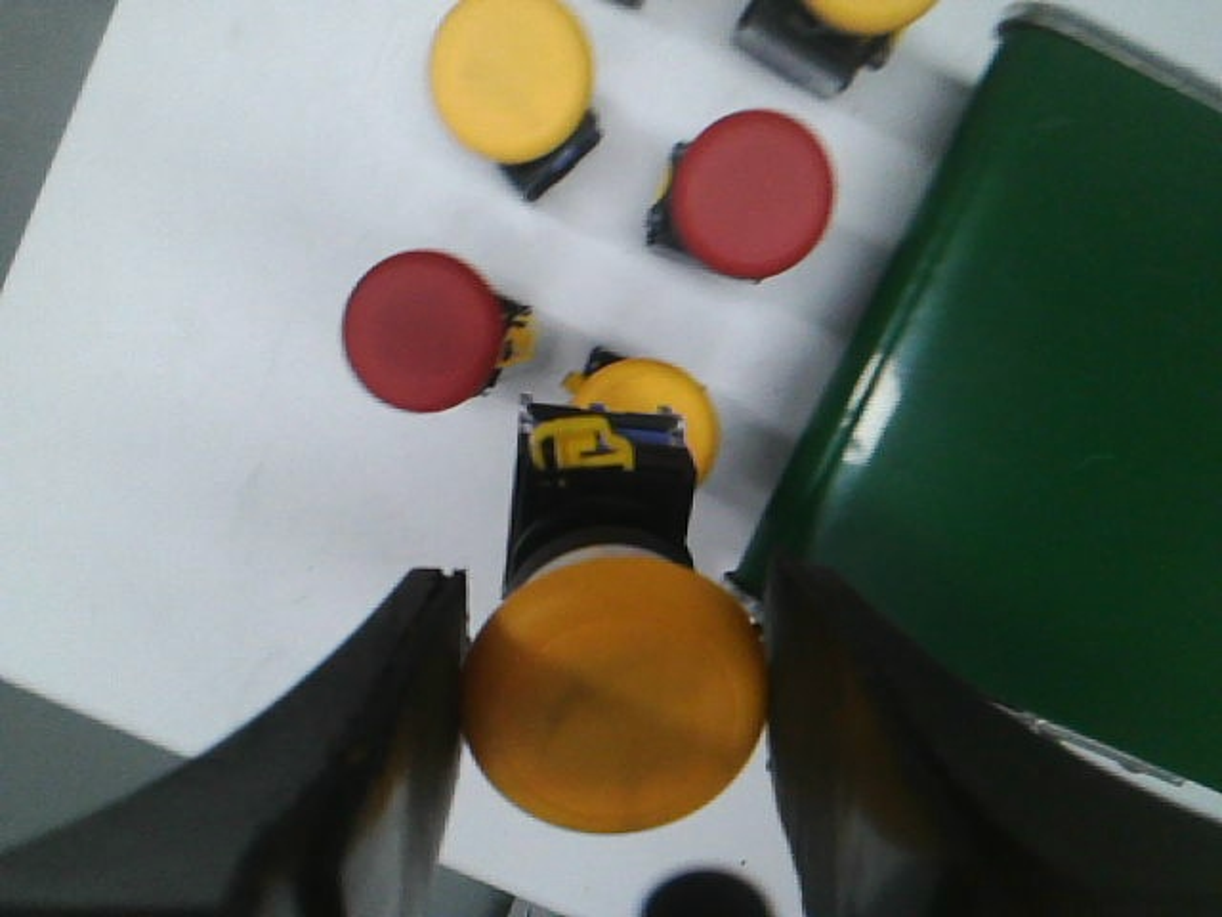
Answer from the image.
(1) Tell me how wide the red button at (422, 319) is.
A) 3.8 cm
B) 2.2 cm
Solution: A
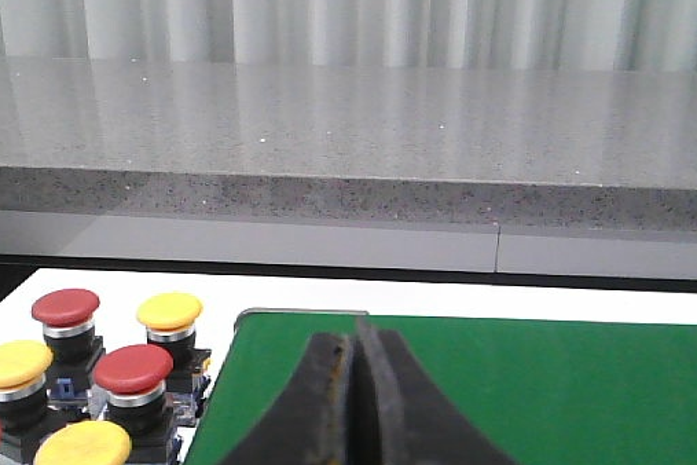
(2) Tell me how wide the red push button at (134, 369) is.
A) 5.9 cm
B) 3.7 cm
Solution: B
